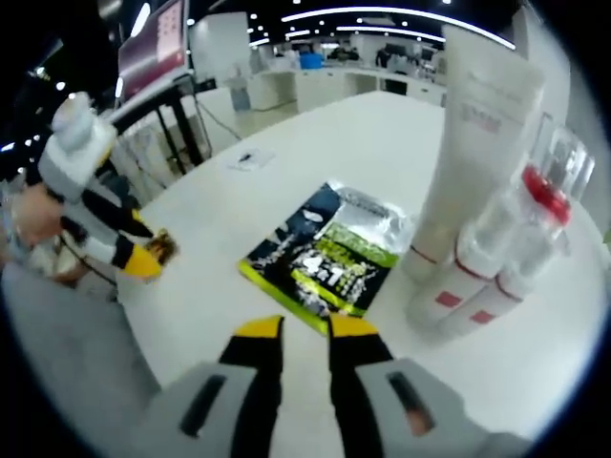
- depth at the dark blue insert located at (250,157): 12.8in
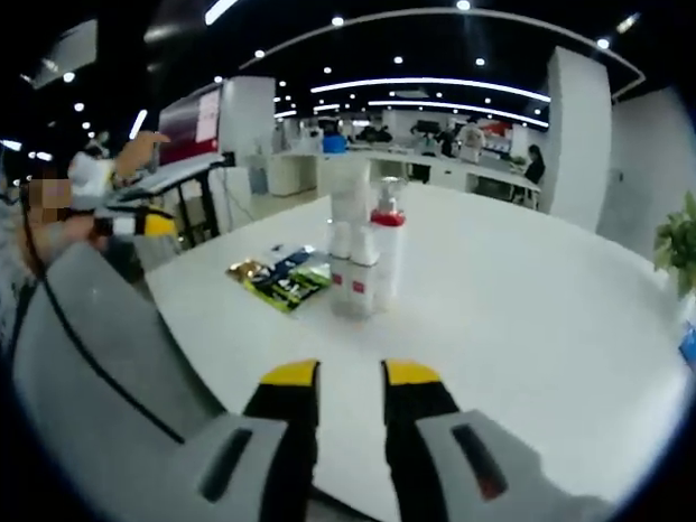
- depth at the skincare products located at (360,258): 9.8in
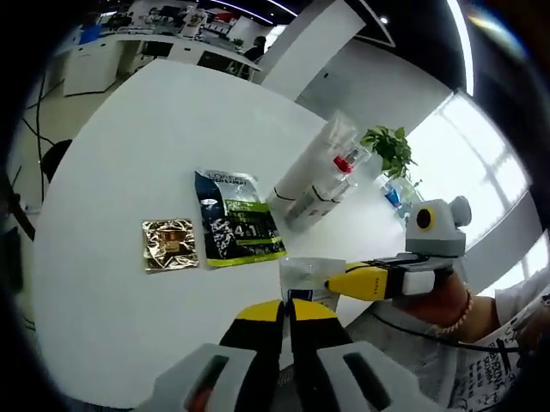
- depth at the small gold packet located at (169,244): 6.8in
